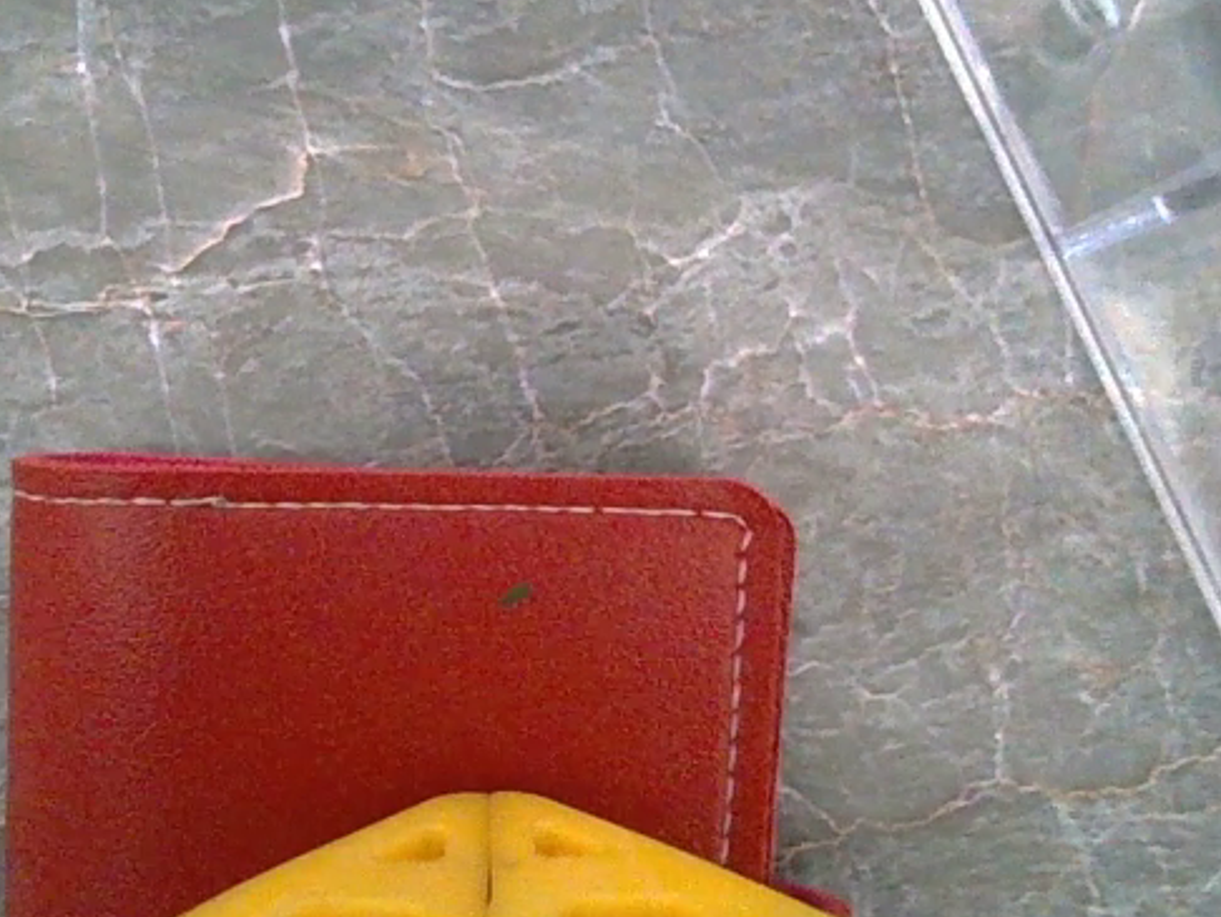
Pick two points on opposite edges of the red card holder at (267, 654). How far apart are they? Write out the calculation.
Actual span ≈ 7.2 cm
Edge pixels: (10, 766), (774, 777)
Apparent span = √((774 - 10)² + (777 - 766)²) = 764 px
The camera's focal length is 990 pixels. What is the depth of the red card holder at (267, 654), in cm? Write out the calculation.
Depth = focal length × actual span / apparent span = 990 × 7.2 / 764 = 9.3 cm
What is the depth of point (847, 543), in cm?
10.1
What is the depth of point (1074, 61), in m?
0.096
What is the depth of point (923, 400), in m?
0.099
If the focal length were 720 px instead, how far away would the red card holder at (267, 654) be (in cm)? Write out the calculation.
Depth = focal length × actual span / apparent span = 720 × 7.2 / 764 = 6.8 cm
